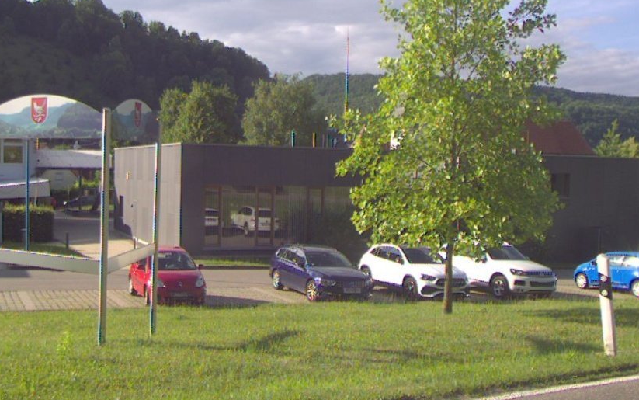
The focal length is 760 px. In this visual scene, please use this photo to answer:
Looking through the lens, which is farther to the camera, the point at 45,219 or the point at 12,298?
the point at 45,219

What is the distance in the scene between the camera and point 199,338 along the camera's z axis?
10124mm

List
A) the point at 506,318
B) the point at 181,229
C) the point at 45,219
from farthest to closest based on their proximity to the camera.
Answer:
the point at 45,219
the point at 181,229
the point at 506,318

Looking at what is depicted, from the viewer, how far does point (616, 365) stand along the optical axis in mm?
8128

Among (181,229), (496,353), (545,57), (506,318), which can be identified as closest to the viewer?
(496,353)

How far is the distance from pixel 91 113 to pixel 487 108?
8.40m

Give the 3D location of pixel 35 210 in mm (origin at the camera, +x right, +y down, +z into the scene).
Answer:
(-15619, 580, 40343)

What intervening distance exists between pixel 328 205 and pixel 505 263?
37.4 ft

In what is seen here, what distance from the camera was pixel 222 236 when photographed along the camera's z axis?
37.1 meters

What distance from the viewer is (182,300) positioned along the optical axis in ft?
63.2

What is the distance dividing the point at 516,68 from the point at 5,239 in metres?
25.0

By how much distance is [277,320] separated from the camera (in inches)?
508

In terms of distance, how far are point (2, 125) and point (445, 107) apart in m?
9.84

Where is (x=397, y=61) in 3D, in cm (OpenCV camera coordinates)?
(157, -274, 1613)

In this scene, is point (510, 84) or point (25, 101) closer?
point (25, 101)

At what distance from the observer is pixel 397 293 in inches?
889

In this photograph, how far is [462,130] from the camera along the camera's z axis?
15122 mm

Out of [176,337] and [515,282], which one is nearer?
[176,337]

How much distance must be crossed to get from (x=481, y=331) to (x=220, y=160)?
2407 cm

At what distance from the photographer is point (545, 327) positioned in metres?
12.1

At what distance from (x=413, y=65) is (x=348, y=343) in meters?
6.57

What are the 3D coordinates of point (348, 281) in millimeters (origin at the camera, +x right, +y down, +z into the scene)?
(773, 2248, 22139)

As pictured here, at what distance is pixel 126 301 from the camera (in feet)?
61.6
